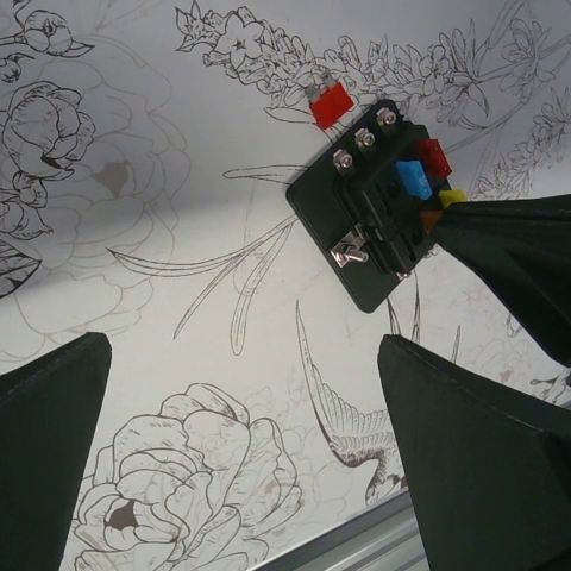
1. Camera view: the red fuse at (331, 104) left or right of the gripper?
right
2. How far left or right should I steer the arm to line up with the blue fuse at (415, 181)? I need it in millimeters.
right by 80 millimeters
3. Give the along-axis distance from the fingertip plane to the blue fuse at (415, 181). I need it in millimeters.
85 millimeters
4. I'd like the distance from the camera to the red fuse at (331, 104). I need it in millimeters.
206 millimeters
